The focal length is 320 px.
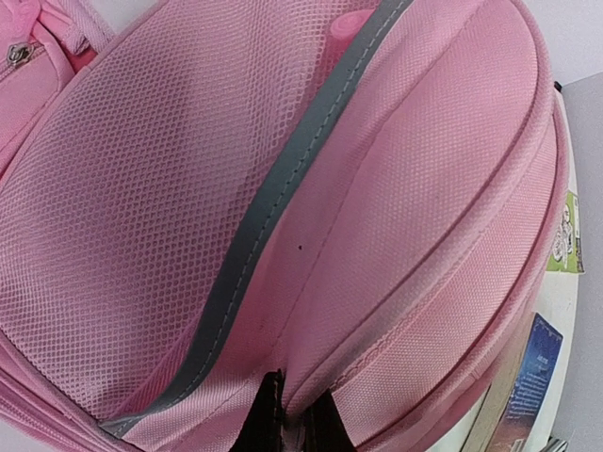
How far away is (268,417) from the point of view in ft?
0.22

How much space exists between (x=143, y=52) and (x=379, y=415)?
0.646 feet

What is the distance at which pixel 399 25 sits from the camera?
0.12 metres

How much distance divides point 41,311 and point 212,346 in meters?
0.08

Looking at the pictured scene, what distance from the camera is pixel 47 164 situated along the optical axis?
0.381 feet

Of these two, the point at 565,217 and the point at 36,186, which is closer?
the point at 36,186

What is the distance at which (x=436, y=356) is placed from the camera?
0.12 meters

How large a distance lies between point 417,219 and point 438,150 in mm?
27

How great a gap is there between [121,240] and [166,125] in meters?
0.06

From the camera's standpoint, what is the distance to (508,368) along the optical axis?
289 mm

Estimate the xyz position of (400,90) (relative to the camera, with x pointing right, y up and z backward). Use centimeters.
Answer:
(4.3, 5.1, -11.6)

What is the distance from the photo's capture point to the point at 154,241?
12.8 centimetres

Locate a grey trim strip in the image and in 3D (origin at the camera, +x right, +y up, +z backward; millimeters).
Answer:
(274,188), at (-8, 14, -137)

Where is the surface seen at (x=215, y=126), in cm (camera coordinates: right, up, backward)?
(-3.5, 4.2, -13.8)

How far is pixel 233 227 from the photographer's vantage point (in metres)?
0.14

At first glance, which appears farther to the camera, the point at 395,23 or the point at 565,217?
the point at 565,217

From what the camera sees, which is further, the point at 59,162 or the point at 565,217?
the point at 565,217

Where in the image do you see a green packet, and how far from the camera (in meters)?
(565, 236), 0.351 meters

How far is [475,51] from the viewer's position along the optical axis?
0.11 metres
